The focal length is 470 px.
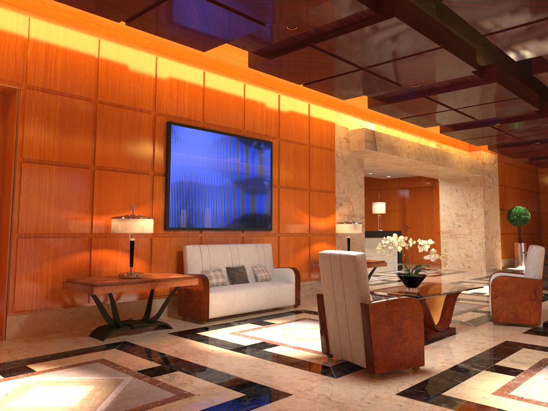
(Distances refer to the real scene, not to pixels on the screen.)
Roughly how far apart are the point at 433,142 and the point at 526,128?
2714mm

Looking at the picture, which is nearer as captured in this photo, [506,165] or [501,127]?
[501,127]

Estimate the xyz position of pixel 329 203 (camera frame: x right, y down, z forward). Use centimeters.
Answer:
(105, 31, 888)

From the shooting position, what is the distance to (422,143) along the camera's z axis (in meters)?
11.9

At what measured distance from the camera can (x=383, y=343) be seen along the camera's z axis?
3667mm

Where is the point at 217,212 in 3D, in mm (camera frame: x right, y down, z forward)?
(-814, 378, 6839)

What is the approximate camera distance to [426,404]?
10.2 feet

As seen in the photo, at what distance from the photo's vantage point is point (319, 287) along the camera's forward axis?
857 cm

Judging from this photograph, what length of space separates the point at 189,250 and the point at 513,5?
457 cm

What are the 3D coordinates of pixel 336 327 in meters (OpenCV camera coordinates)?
(0.53, 1.20, 4.04)

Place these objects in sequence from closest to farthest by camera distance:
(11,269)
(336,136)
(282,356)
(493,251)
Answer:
(282,356) → (11,269) → (336,136) → (493,251)

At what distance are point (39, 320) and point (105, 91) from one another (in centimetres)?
272

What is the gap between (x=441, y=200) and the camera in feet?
47.6

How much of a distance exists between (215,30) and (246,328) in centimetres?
337

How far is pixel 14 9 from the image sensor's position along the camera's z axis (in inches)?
200

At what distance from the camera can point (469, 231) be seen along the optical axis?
13.8m

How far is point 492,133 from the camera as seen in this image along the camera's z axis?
1041 cm

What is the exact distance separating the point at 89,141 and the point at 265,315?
315 centimetres

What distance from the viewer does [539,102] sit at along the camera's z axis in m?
11.1

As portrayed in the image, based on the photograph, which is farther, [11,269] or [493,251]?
[493,251]

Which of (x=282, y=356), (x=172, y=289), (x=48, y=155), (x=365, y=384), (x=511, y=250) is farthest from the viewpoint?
(x=511, y=250)

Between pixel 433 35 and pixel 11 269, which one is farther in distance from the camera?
pixel 433 35

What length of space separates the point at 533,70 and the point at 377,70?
2.19 metres
